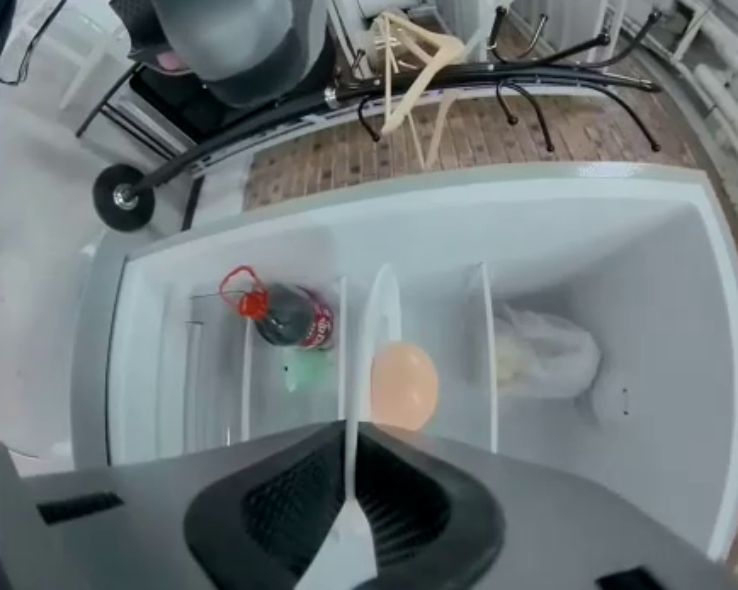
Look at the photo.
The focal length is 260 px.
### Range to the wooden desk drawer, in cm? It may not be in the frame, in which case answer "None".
None

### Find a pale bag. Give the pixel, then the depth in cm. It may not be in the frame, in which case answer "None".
(x=548, y=352), 36.4cm

